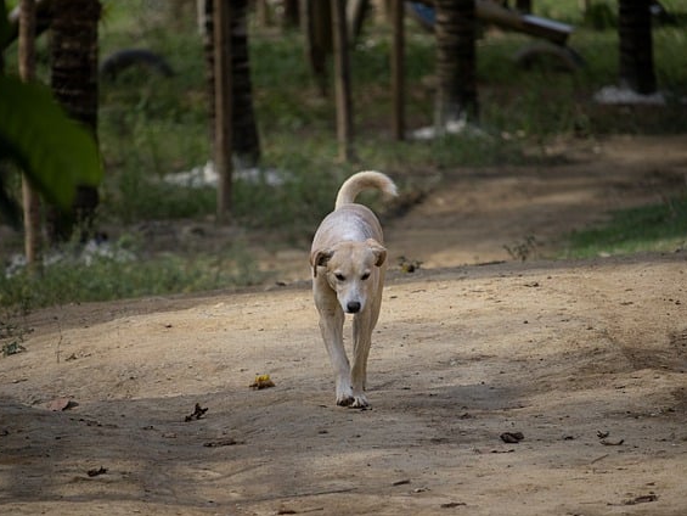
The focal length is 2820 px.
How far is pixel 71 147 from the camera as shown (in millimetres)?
6599

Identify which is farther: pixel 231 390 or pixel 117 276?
pixel 117 276

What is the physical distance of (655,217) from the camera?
30075 millimetres

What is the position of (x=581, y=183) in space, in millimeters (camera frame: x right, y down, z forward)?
(3220, -1010, 38074)

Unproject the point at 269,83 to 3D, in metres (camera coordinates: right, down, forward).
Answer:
(-1.48, -3.48, 56.24)

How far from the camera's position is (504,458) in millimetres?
12933

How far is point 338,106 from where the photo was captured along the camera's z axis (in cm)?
4150

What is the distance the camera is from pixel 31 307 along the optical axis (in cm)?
2402

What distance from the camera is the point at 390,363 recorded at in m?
17.5

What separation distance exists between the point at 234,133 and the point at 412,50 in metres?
22.1

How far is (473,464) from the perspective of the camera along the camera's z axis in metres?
12.8

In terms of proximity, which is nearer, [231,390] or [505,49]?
[231,390]

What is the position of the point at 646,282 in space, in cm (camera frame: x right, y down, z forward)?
(219, 18, 2041)

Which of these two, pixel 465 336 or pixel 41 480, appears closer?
pixel 41 480

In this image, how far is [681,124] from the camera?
46.0 metres

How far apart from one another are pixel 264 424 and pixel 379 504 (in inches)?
129

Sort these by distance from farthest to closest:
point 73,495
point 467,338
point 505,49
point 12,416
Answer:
point 505,49, point 467,338, point 12,416, point 73,495

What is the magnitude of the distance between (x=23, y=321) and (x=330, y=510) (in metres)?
10.8

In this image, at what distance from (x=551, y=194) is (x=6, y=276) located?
1275 centimetres

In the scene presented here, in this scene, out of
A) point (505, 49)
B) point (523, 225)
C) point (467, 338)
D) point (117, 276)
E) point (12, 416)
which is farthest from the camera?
point (505, 49)

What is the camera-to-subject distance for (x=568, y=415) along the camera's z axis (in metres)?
14.6

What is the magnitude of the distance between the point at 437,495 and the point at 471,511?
1.81ft

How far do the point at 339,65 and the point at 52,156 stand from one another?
33.1m
